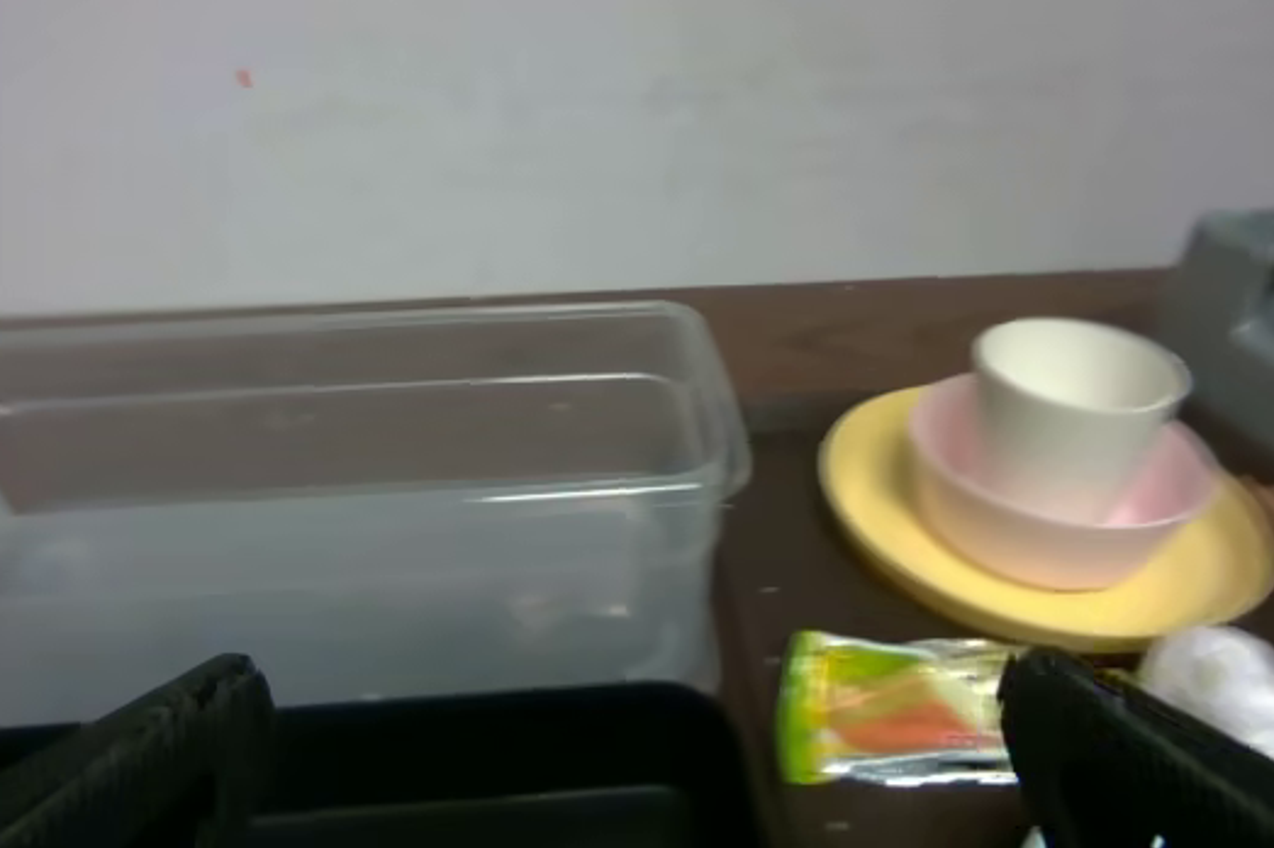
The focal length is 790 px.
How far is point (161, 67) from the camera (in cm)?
50.4
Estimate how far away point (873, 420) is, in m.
0.42
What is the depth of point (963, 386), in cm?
37.7
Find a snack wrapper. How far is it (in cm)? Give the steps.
Pixel: (887, 707)
Edges: (894, 787), (900, 645)
Size in the image = √((900 − 894)² + (787 − 645)²) = 142 px
Real size ≈ 5.0 cm
Distance from the camera = focal length × real size / size in the image = 790 × 5.0 / 142 = 27.8 cm
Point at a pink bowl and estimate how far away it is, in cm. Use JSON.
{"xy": [1073, 556], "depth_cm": 30.6}
